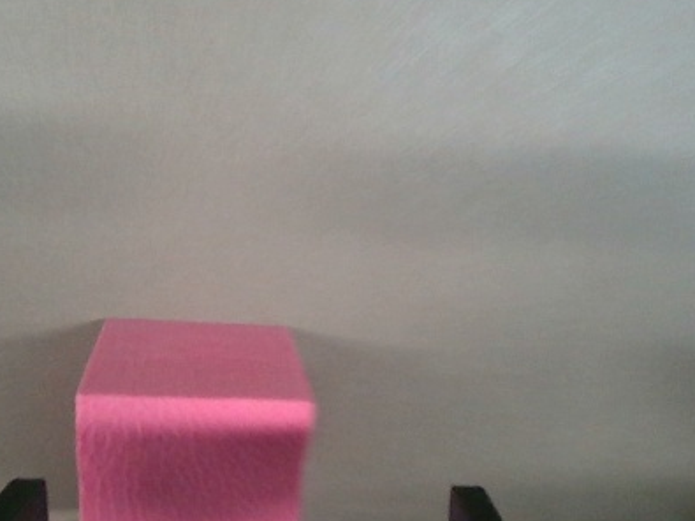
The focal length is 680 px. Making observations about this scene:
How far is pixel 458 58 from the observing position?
22.0 cm

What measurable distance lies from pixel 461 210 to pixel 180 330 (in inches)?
3.97

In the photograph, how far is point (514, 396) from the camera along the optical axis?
25.4 centimetres

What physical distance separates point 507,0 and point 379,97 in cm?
5.1

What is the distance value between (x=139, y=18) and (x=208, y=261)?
0.077 meters

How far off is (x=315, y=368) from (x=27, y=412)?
9.7 cm

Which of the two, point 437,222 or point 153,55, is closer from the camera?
point 153,55

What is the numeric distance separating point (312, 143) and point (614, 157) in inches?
4.12

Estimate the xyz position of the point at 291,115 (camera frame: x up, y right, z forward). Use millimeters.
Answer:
(45, -18, 213)

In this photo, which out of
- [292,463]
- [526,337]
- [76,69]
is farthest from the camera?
[526,337]

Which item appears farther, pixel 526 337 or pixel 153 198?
pixel 526 337

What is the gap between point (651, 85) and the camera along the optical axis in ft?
0.775

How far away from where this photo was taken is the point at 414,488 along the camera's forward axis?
254mm

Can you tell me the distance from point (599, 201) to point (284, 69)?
117 millimetres

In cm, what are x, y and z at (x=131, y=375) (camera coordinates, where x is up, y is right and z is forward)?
(-3.0, -5.6, 17.2)

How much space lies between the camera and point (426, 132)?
0.732 feet

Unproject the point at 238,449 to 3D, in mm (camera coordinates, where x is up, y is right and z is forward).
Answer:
(-47, -27, 168)

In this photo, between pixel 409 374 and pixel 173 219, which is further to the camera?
pixel 409 374

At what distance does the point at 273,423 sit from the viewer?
168 millimetres

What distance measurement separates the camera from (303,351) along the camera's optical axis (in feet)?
0.761

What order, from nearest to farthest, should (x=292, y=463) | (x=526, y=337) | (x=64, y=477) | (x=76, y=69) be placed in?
1. (x=292, y=463)
2. (x=76, y=69)
3. (x=64, y=477)
4. (x=526, y=337)

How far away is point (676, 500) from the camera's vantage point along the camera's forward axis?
281mm

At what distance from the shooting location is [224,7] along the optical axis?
201 mm
